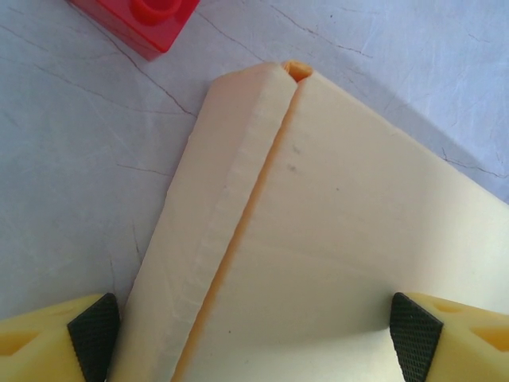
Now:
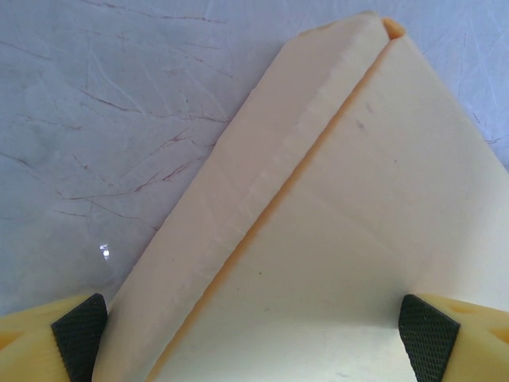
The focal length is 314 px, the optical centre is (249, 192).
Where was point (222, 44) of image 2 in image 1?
[366, 72]
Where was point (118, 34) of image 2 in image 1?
[309, 52]
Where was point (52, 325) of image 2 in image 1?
on the gripper
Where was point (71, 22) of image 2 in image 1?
[284, 37]
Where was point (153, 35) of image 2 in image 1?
[329, 57]
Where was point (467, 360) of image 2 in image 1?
on the gripper
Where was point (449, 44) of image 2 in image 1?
[489, 99]
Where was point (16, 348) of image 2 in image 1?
on the gripper
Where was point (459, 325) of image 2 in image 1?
on the gripper
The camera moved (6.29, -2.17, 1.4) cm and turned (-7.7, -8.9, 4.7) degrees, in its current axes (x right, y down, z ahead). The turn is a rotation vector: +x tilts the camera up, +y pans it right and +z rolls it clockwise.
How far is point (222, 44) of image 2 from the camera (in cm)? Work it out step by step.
Match in image 1: (366, 72)
Lens distortion: small
Without the rotation = (366, 72) rotated by (7.7, 8.9, -4.7) degrees = (422, -4)
Shift in x = 422 − 222 = 200 px
Pixels from centre = 422 − 249 = 173 px
Depth = (focal length × move right − pixels from centre × move ahead) / shift = (314 × 6.29 − 173 × 1.4) / 200 = (1975.06 − 242.2) / 200 = 1732.86 / 200 = 8.7 cm
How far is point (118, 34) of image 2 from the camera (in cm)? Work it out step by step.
Match in image 1: (309, 52)
Lens distortion: small
Without the rotation = (309, 52) rotated by (7.7, 8.9, -4.7) degrees = (353, -17)
Shift in x = 353 − 118 = 235 px
Pixels from centre = 353 − 249 = 104 px
Depth = (focal length × move right − pixels from centre × move ahead) / shift = (314 × 6.29 − 104 × 1.4) / 235 = (1975.06 − 145.6) / 235 = 1829.46 / 235 = 7.8 cm
